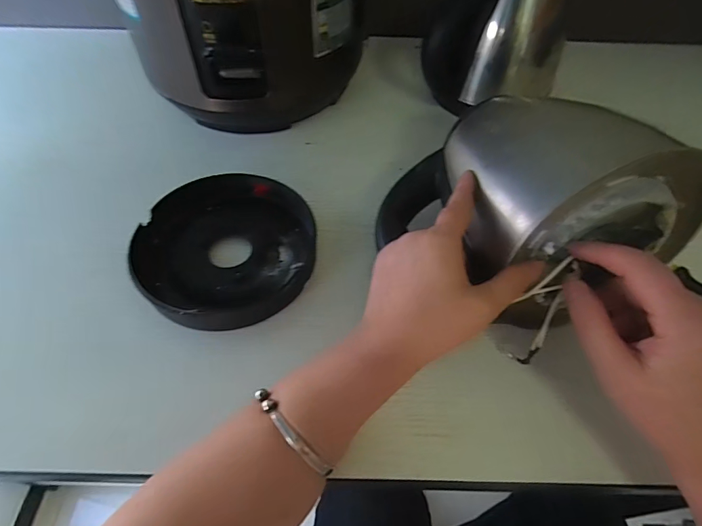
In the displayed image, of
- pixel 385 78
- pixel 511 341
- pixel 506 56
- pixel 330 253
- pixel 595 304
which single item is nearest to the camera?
pixel 595 304

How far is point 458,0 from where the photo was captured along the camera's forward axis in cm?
40.2

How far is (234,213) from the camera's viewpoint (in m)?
0.386

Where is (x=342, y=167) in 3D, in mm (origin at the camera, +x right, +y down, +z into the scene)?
(-9, -101, 442)

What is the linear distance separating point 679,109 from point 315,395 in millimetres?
643

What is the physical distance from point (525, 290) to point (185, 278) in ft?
0.874

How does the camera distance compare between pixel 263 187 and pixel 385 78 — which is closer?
pixel 263 187

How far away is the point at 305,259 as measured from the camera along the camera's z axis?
368 millimetres

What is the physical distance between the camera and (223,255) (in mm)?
366

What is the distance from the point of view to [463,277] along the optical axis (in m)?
0.245

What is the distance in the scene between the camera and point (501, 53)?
465mm

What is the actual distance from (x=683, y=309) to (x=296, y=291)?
9.98 inches

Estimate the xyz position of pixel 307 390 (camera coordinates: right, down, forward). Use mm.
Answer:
(-25, 71, 233)

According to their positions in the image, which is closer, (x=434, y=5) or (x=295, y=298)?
(x=295, y=298)

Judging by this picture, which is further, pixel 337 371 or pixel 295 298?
pixel 295 298

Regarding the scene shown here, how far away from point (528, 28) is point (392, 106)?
0.164 m

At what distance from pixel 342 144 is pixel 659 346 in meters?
0.356

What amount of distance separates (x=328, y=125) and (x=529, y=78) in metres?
0.235

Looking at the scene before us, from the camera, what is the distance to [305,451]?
0.232 meters

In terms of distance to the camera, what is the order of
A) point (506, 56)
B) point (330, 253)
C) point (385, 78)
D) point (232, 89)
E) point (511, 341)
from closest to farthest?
point (511, 341) → point (330, 253) → point (232, 89) → point (506, 56) → point (385, 78)

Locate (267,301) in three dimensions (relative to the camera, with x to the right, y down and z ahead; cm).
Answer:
(-6.7, 3.1, 33.5)

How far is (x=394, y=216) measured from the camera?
0.356 m

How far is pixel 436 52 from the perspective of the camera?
431 mm
